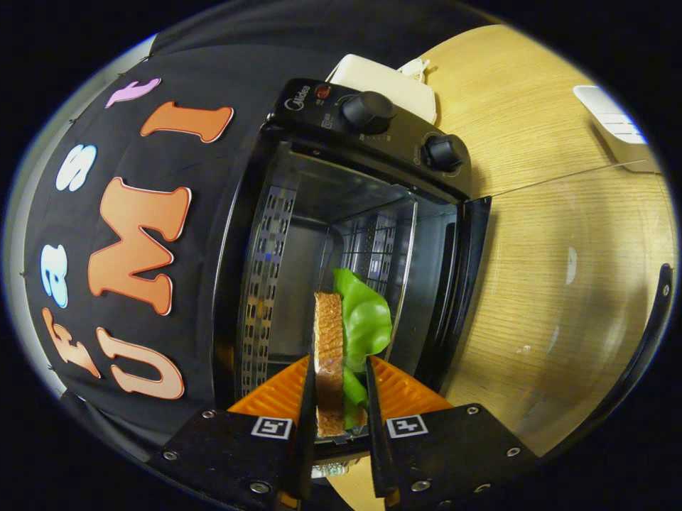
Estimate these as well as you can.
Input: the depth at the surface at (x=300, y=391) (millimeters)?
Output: Its depth is about 91 mm.
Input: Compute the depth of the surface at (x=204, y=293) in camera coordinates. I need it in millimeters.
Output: 496 mm, roughly.
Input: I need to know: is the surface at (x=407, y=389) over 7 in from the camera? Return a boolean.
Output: False
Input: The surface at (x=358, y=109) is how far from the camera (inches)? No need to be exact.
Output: Roughly 4 in.
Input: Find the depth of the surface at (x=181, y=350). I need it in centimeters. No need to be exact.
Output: Around 47 cm.
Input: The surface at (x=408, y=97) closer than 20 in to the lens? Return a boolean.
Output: True
